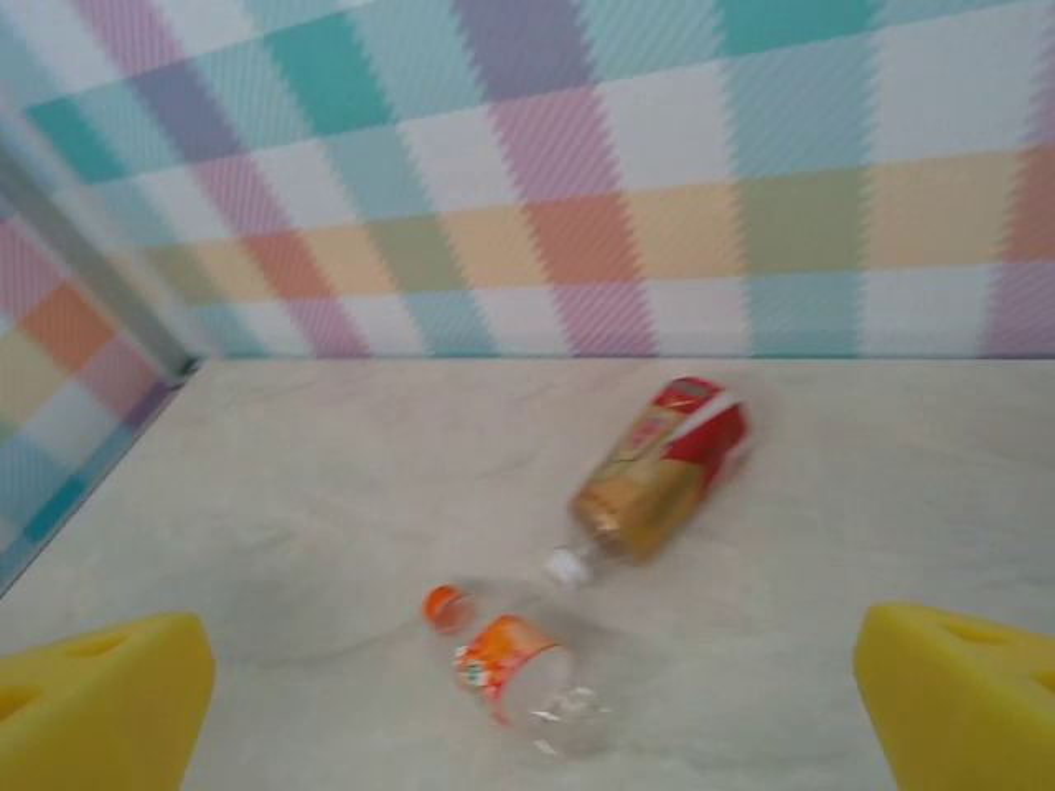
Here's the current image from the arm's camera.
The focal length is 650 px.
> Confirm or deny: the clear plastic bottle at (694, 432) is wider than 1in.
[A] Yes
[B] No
A
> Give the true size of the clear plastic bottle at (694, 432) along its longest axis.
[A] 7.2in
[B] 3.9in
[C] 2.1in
A
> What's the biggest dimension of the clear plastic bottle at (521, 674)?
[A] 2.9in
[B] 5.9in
B
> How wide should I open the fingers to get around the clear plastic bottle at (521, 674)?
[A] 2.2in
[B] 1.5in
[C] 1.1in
A
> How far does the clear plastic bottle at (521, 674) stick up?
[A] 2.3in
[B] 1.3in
A
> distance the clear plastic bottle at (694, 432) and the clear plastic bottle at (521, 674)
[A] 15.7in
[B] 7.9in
B
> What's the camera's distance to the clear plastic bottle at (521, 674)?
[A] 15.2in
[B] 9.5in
A
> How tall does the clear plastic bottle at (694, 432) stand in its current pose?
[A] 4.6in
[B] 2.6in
B
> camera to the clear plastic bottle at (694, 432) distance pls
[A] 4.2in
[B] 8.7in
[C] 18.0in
C
